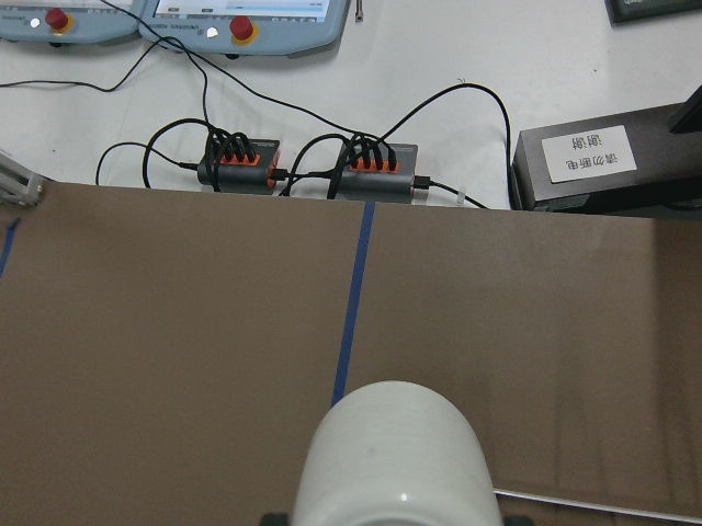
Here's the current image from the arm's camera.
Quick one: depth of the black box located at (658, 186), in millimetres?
Around 490 millimetres
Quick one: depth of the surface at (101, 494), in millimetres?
Around 464 millimetres
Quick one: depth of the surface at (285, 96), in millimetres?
Around 674 millimetres
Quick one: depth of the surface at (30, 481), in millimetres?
Around 481 millimetres
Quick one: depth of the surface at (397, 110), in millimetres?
Around 637 millimetres
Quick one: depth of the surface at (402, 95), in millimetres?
Around 641 millimetres
